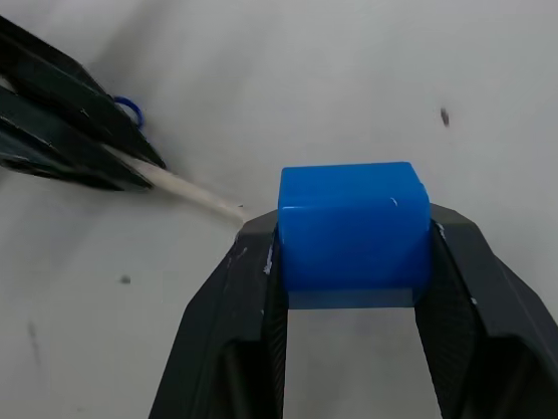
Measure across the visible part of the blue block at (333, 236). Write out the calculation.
Actual size ≈ 2.9 cm
Endpoints: (279, 238), (430, 233)
Apparent size = √((430 - 279)² + (238 - 233)²) = 151 px
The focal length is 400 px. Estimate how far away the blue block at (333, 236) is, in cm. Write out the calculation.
Depth = focal length · actual size / apparent size = 400 · 2.9 / 151 = 7.7 cm
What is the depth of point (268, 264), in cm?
6.8
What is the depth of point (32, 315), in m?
0.127
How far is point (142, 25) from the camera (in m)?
0.187
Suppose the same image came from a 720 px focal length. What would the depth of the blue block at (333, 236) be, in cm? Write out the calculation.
Depth = focal length · actual size / apparent size = 720 · 2.9 / 151 = 13.8 cm
